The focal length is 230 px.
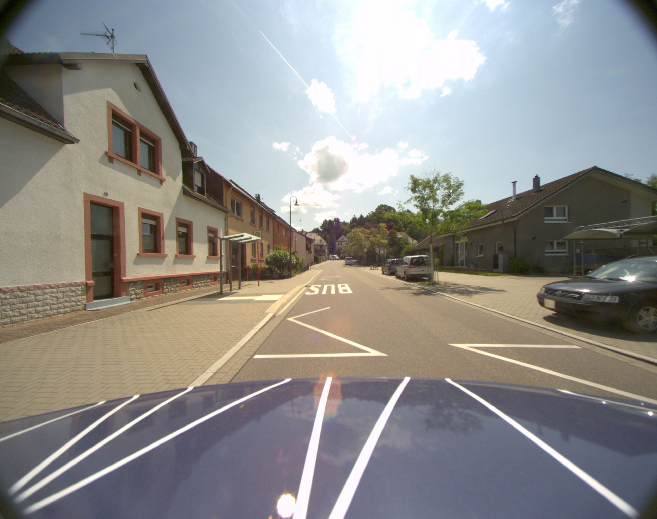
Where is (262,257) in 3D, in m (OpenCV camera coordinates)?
(-6.78, -0.51, 23.18)

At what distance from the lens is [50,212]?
20.0ft

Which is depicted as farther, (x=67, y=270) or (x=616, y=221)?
(x=616, y=221)

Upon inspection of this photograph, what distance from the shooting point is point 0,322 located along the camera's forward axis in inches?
202

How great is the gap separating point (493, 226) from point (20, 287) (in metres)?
26.9

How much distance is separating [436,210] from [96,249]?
51.5 ft

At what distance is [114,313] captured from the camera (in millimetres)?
7168

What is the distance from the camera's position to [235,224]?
1708 cm

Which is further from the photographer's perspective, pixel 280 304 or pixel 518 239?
pixel 518 239

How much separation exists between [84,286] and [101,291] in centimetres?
133

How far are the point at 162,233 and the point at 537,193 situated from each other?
2917 centimetres

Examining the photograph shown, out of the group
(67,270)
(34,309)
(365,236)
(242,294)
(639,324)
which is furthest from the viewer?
(365,236)

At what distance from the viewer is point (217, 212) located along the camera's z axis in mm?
14538

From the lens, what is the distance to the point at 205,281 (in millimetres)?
13044

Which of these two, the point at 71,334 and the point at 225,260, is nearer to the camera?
the point at 71,334

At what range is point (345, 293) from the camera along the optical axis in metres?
11.7

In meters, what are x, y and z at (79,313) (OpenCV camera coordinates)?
(-7.25, 1.49, 6.67)

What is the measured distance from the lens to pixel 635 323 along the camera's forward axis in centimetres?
430

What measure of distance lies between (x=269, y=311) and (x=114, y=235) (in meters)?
6.10

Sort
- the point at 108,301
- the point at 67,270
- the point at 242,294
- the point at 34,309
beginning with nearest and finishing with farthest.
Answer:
1. the point at 34,309
2. the point at 67,270
3. the point at 108,301
4. the point at 242,294

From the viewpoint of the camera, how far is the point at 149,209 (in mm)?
9342

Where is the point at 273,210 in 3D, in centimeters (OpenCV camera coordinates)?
(-784, -724, 3232)

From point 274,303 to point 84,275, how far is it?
18.4ft
